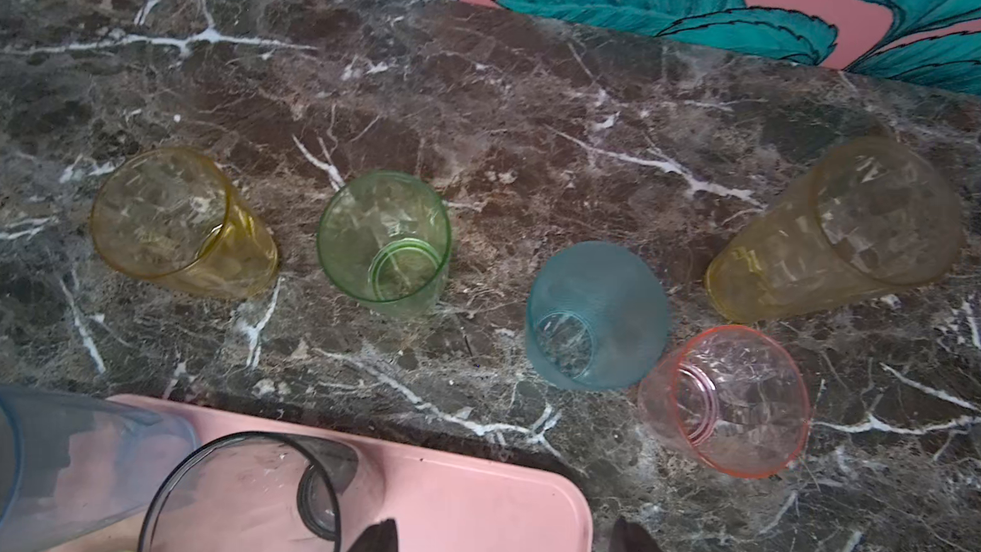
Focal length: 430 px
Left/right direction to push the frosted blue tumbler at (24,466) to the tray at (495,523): right.
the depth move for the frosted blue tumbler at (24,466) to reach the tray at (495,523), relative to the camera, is farther
